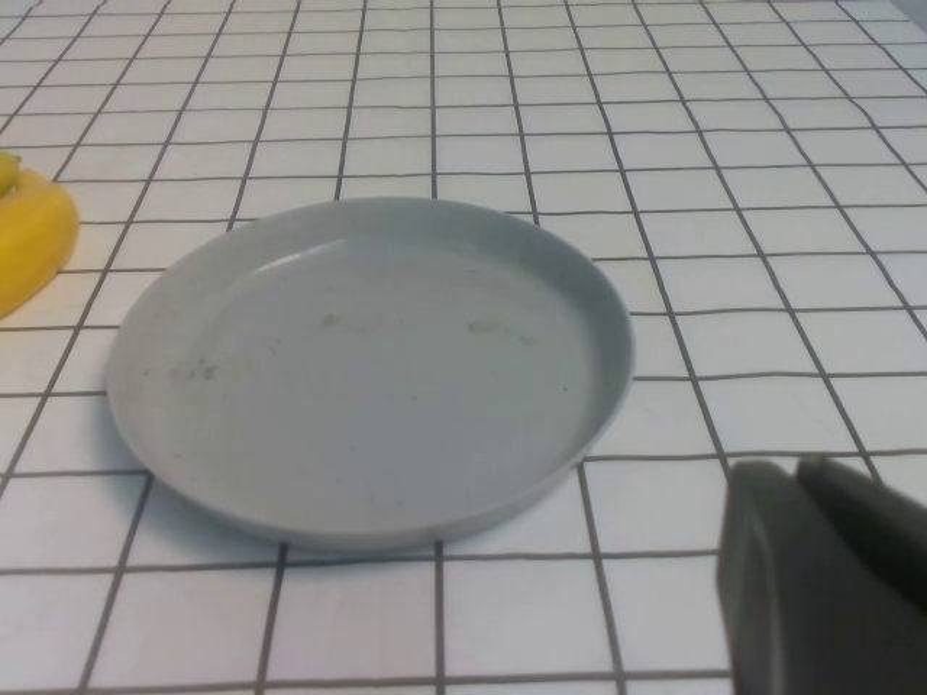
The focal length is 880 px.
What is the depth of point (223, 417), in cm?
32.0
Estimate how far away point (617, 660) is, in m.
0.250
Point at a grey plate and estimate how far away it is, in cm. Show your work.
Position in the image: (370, 364)
Endpoints: (106, 375), (632, 375)
Apparent span = 632 - 106 = 526 px
True span: about 18.7 cm
Depth = focal length * true span / apparent span = 880 * 18.7 / 526 = 31.3 cm
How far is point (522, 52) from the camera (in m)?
0.574
